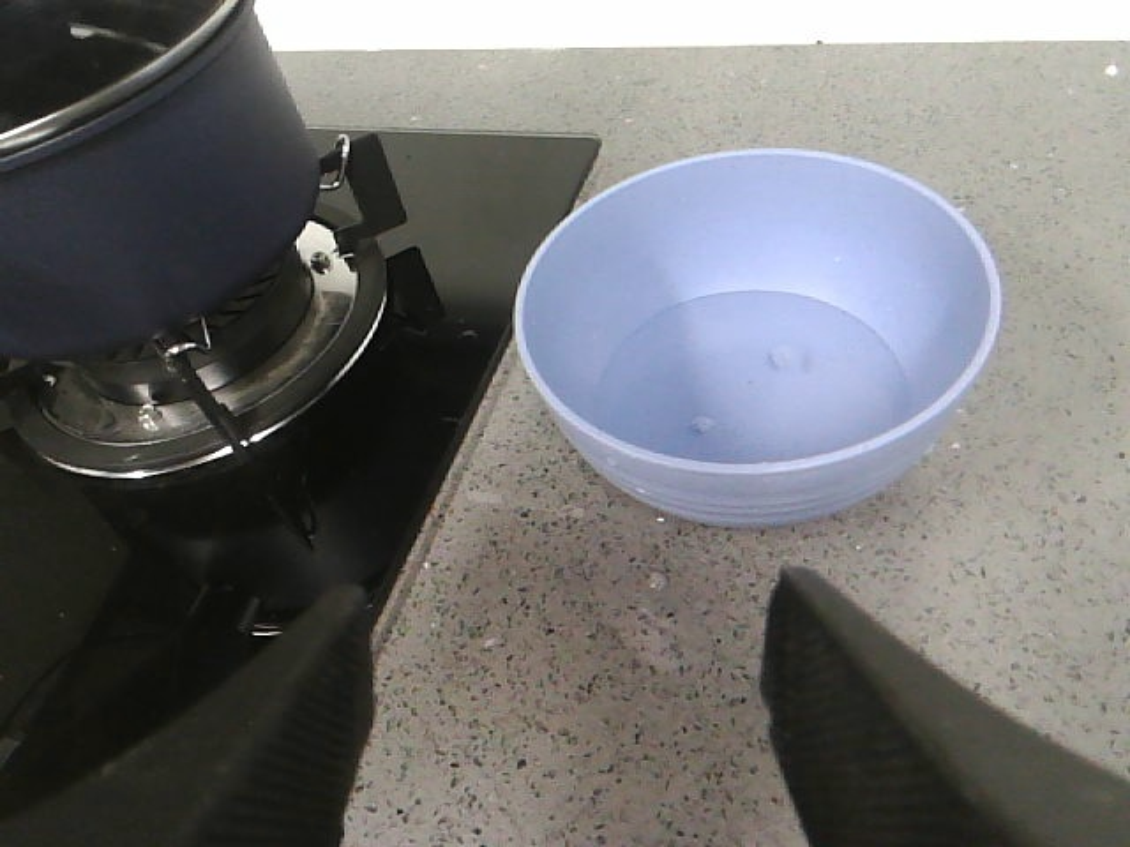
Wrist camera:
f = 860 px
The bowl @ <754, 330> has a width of 0.143 m.
